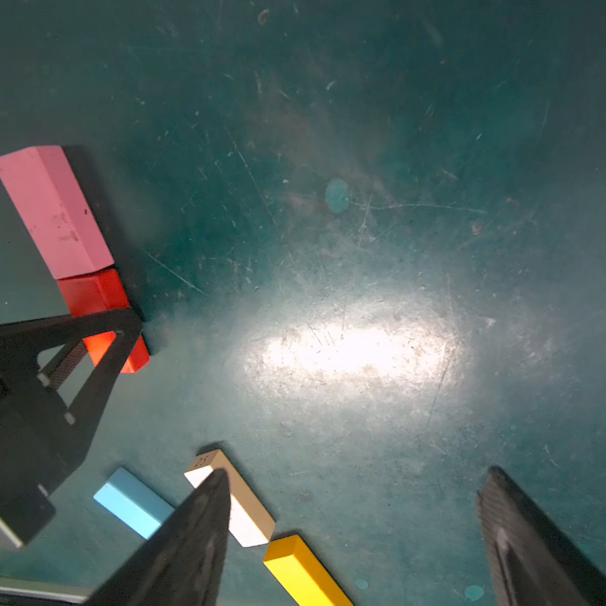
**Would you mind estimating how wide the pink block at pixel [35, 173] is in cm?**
3.2 cm

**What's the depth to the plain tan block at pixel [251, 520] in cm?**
24.7 cm

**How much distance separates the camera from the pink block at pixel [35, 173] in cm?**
16.8 cm

